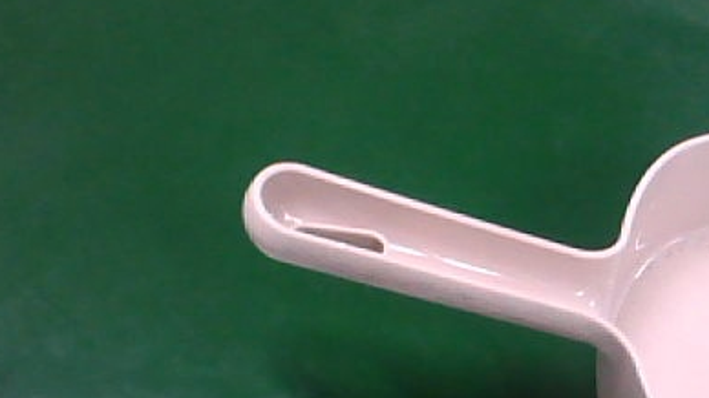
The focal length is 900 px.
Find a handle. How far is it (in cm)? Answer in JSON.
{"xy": [322, 221], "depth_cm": 27.4}
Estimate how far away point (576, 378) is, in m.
0.344
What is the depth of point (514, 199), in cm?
40.1
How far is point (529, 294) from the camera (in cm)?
27.1
